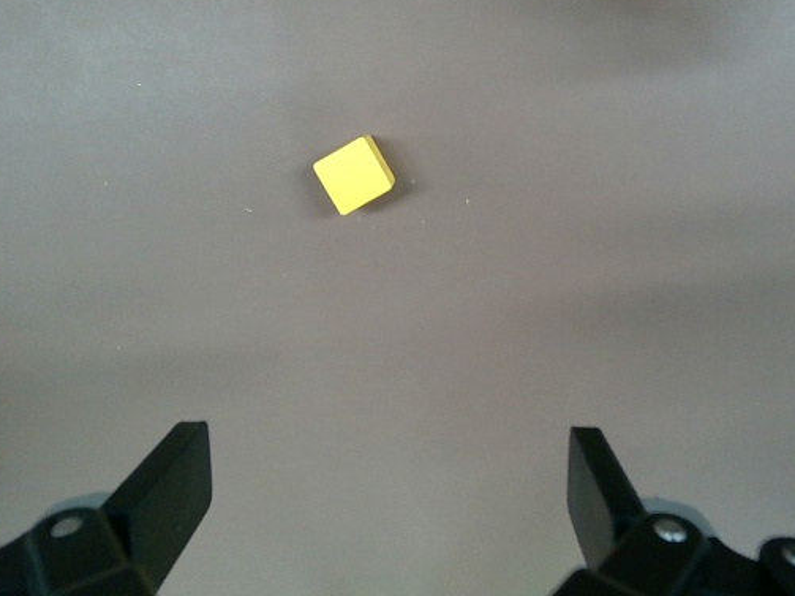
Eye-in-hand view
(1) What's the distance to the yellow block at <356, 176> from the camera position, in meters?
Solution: 0.500m
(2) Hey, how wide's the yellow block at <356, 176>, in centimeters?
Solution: 5.5cm
